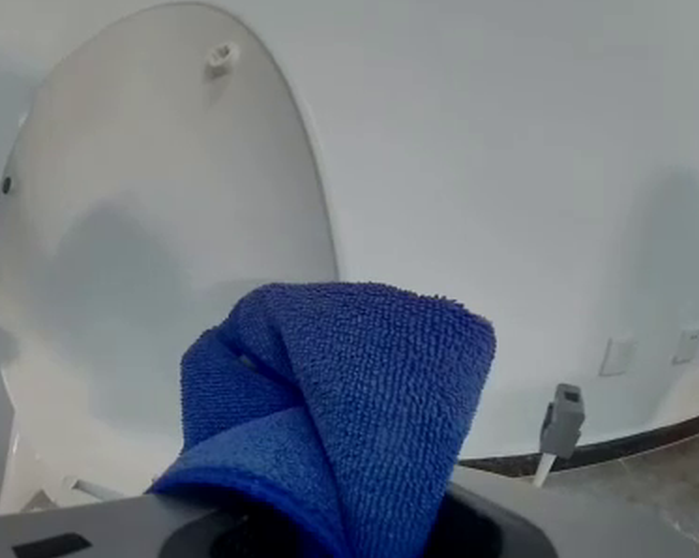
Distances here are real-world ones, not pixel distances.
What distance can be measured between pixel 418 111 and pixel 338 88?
131 mm

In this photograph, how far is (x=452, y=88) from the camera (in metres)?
0.398

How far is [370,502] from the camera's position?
2.37 inches

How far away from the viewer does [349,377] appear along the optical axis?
7.6cm

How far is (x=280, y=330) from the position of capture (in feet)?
0.316

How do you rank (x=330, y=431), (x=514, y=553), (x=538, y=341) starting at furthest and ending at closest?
(x=538, y=341), (x=330, y=431), (x=514, y=553)

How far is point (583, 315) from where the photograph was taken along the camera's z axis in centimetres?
45.2

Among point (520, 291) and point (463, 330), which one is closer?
point (463, 330)

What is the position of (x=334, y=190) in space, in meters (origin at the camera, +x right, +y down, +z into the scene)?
(-0.025, -0.147, 0.466)

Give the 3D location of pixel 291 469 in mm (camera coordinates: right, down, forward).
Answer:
(-16, 49, 63)

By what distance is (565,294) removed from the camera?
1.478 ft

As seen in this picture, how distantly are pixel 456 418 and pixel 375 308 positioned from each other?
4.0cm

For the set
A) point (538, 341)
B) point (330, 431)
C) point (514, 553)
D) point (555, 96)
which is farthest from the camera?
point (538, 341)

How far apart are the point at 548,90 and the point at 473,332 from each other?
1.736 ft

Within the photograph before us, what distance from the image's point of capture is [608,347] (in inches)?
17.97

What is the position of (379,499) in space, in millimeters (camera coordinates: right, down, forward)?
(7, 57, 60)

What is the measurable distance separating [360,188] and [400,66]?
0.678 ft

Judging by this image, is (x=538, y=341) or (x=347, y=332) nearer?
(x=347, y=332)

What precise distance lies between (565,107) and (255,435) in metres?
0.592

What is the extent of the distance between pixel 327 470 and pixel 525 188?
0.505 metres

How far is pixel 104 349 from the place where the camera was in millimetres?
203

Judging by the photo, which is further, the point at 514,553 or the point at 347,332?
the point at 347,332

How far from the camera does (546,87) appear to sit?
1.213ft
